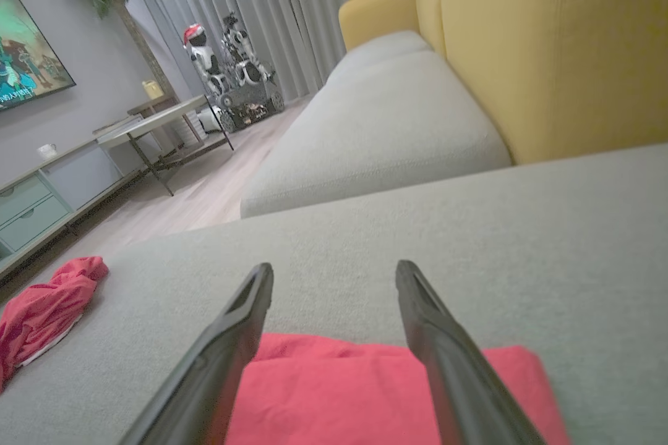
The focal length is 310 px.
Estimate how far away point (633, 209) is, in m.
0.240
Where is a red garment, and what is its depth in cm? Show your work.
Pixel: (42, 311)
Edges: (8, 302), (48, 343)
Size in the image = sqrt((48 - 8)**2 + (343 - 302)**2) = 57 px
Real size ~ 7.2 cm
Depth = focal length * real size / size in the image = 310 * 7.2 / 57 = 39.2 cm
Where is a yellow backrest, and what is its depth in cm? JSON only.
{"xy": [592, 75], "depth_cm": 37.5}
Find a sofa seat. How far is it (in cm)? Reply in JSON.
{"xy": [394, 130], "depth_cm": 61.3}
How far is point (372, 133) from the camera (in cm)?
63.0
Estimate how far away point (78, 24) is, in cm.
243.0
